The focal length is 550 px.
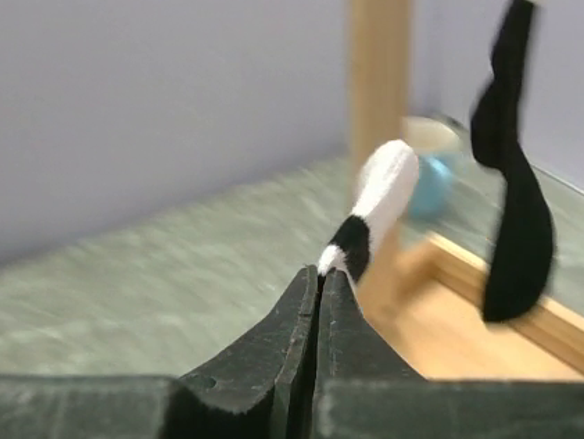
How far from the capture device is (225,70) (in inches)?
28.06

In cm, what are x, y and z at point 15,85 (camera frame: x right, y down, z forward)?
(-29.6, -14.4, 61.1)

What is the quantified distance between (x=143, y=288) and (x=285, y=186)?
0.800ft

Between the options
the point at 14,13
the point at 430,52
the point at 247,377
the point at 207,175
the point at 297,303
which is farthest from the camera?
the point at 430,52

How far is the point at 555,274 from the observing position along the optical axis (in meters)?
0.582

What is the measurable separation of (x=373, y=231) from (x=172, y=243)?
556 mm

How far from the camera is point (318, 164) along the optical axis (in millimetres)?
805

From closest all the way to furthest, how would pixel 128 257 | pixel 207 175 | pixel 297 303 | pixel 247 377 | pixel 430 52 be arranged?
pixel 247 377 → pixel 297 303 → pixel 128 257 → pixel 207 175 → pixel 430 52

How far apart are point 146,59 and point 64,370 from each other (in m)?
0.357

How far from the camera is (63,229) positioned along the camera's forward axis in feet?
2.353

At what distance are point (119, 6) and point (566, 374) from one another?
0.596 metres

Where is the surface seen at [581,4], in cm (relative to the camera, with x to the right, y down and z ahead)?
(35.0, -25.9, 62.5)

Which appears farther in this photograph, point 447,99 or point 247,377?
point 447,99

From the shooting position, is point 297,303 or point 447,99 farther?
point 447,99

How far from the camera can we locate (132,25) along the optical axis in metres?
0.634

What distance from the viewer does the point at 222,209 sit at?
732mm

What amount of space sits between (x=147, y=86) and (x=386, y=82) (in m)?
0.392

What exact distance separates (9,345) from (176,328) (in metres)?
0.167

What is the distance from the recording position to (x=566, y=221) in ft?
2.154

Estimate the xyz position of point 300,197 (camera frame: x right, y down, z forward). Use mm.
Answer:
(12, -29, 739)

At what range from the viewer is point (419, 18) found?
82.4 centimetres

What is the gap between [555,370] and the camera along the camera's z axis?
18.84 inches
